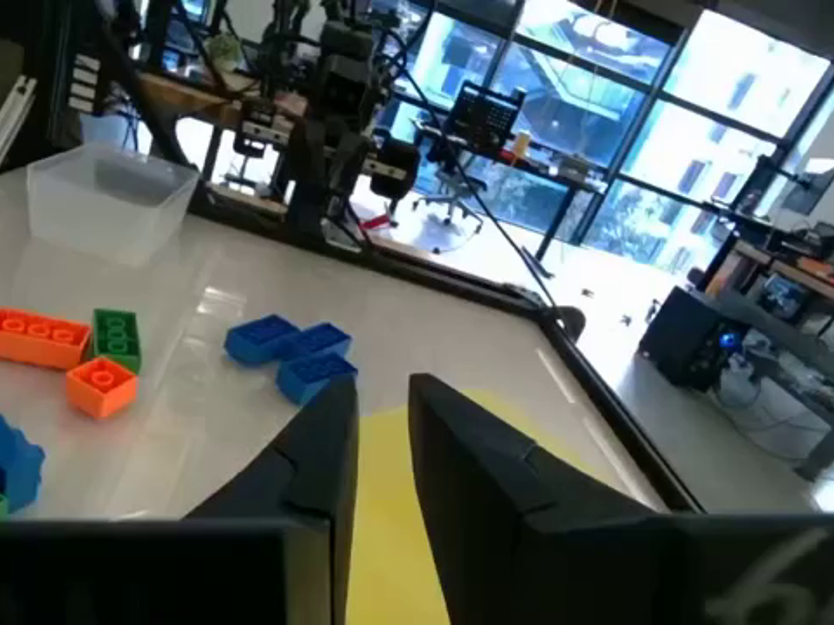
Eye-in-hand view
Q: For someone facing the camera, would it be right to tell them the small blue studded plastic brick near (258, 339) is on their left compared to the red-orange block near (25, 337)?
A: yes
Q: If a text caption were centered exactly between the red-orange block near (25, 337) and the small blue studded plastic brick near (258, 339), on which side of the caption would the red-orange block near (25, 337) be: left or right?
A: left
